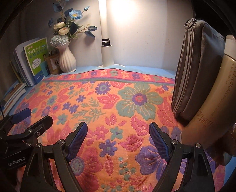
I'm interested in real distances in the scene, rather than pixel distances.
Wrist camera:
Query: Let me check the distance from the spot at pixel (90,97) to the spot at pixel (59,105).
Result: Approximately 9.9 cm.
Query: What is the distance between the spot at pixel (97,60) and the spot at pixel (97,155), measured point to point?
Result: Approximately 43.5 cm.
Query: Is the spot at pixel (80,113) nearer to the point the photo was taken from than the spot at pixel (97,155)? (Y/N)
Result: N.
Query: In terms of depth, which comes first from the camera: the spot at pixel (59,105) or the spot at pixel (155,168)?
Result: The spot at pixel (155,168).
